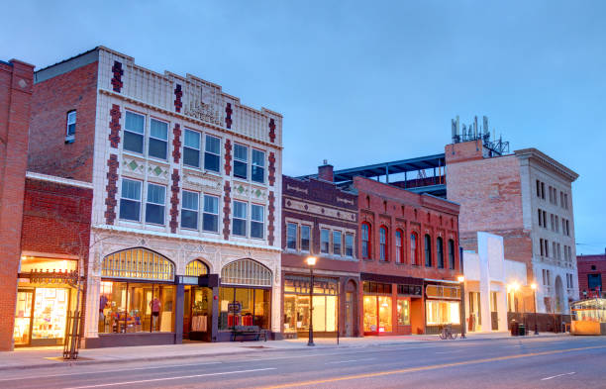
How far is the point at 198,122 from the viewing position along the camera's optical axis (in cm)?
3216

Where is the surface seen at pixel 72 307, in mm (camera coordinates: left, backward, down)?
(9841, -26797, 4825)

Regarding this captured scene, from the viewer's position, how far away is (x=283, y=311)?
35.8 m

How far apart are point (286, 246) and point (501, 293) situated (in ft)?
100

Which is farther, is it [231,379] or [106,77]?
[106,77]

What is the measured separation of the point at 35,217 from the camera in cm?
2523

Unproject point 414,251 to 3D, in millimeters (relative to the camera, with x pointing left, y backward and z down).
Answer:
(-8640, -48625, 4455)

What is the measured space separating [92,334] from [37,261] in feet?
13.1

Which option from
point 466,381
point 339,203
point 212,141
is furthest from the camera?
point 339,203

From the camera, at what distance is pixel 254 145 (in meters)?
35.3

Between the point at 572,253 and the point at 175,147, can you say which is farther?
the point at 572,253

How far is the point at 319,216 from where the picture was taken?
39.2m

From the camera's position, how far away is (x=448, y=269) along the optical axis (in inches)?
2048

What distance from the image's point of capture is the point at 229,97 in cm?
3428

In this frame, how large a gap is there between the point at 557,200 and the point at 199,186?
56984 millimetres

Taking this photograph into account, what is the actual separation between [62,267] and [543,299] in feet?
181

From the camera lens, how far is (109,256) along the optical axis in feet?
90.7

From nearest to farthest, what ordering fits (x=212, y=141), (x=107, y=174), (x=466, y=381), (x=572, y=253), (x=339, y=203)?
1. (x=466, y=381)
2. (x=107, y=174)
3. (x=212, y=141)
4. (x=339, y=203)
5. (x=572, y=253)

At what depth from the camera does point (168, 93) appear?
31.0 metres

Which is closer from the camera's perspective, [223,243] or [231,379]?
[231,379]

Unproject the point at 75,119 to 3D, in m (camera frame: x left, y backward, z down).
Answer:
(10.50, -28.97, -3.48)

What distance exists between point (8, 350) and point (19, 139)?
8.42 metres

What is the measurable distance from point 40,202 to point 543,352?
21.8 metres
